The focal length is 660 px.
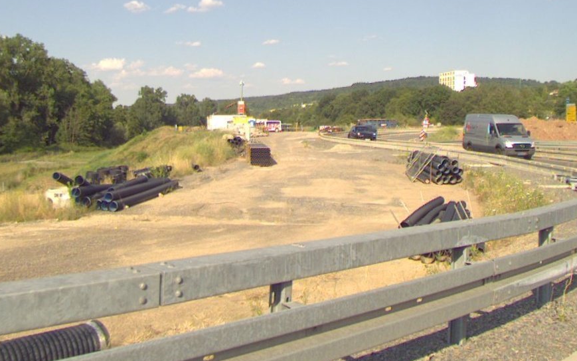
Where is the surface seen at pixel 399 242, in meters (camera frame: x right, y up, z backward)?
(2.52, -1.35, -15.45)

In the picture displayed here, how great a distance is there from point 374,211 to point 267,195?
4.90 meters

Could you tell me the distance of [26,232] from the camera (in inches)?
675

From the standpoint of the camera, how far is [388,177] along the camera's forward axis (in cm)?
3149

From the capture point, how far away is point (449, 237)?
13586 millimetres

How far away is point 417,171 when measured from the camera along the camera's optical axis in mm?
30510

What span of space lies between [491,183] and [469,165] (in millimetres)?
8444

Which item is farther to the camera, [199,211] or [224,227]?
[199,211]

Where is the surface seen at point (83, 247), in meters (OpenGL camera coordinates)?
(-4.42, -1.40, -14.02)

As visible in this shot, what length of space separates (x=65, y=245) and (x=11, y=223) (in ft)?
21.5

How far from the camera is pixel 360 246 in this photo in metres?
14.9

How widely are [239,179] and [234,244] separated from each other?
15.7 meters

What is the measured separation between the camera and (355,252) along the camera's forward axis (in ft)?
46.0

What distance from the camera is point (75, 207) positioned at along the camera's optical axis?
21.8 meters

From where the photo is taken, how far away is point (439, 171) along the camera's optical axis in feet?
99.4

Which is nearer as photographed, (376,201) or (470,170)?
(376,201)

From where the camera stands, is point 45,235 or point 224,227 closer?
point 45,235

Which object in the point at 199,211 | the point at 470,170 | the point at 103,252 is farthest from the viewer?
the point at 470,170

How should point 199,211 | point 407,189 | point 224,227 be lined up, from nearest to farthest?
point 224,227, point 199,211, point 407,189

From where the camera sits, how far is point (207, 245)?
14.8 meters

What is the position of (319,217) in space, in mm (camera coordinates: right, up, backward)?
(939, -1084, -20662)

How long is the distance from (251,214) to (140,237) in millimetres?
5782

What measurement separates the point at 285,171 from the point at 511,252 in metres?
23.9
